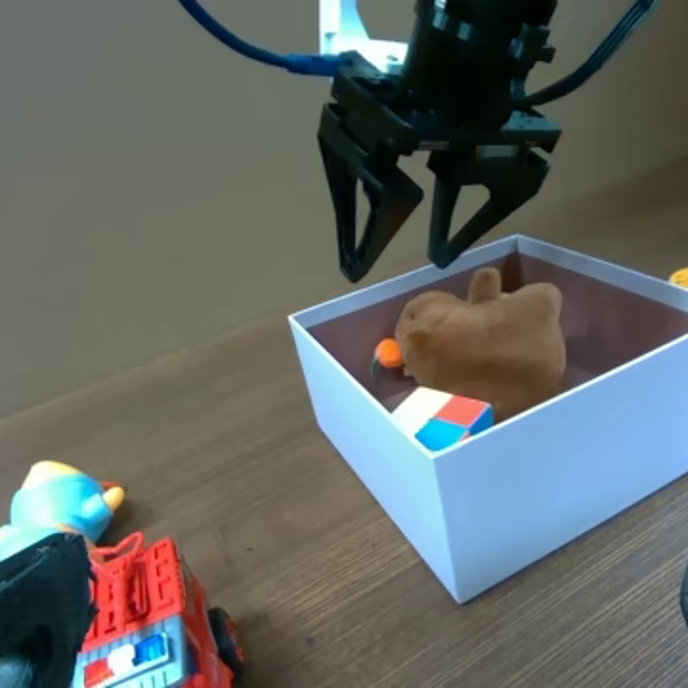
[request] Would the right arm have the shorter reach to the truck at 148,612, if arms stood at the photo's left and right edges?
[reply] no
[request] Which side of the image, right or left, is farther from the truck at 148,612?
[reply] right
